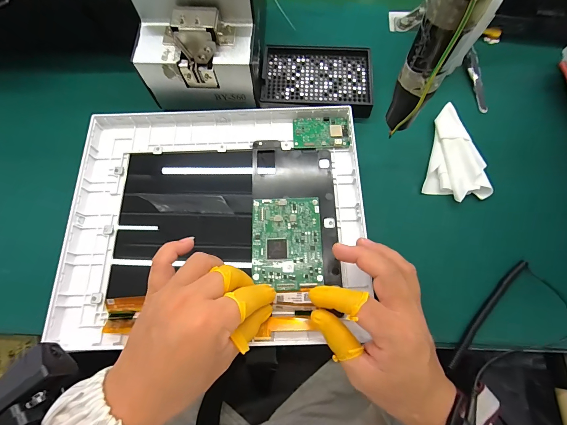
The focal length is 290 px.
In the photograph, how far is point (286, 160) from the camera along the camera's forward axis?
328 millimetres

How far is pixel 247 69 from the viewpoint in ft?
0.99

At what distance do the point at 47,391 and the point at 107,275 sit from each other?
11.7 cm

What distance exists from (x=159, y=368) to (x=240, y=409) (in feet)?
0.92

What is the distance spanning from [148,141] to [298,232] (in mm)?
211

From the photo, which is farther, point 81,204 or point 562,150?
point 562,150

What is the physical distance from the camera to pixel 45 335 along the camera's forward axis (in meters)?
0.26

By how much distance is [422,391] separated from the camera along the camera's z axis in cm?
21.8

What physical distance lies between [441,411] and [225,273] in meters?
0.20

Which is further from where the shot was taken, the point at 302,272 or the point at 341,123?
the point at 341,123

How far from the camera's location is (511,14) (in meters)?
0.39

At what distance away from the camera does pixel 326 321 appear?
24.2 cm

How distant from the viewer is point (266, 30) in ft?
1.34

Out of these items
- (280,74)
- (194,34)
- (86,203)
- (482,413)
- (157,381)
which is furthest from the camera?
(280,74)

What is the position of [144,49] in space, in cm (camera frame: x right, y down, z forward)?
(-14.6, -17.1, 30.6)

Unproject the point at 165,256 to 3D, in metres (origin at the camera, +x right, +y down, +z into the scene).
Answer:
(-0.095, 0.035, 0.235)

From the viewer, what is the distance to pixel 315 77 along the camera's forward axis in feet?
1.22

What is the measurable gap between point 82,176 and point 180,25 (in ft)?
0.62

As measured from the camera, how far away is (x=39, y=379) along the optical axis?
0.634ft

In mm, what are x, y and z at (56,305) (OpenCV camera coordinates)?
(-215, 88, 276)

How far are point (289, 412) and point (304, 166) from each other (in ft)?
1.11

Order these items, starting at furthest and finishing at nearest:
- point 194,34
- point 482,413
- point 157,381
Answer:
point 194,34
point 482,413
point 157,381
